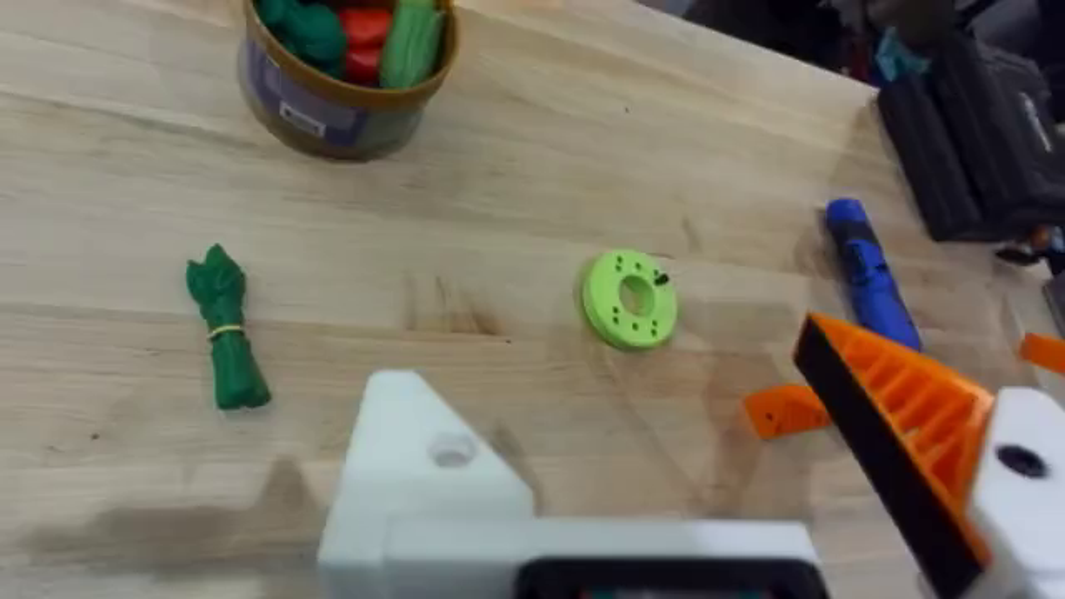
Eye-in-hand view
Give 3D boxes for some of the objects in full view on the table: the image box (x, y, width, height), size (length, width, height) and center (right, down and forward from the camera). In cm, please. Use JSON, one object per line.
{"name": "green plastic ring", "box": [581, 250, 96, 99], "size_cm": [8.7, 8.7, 2.2], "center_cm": [8.0, 0.4, 52.6]}

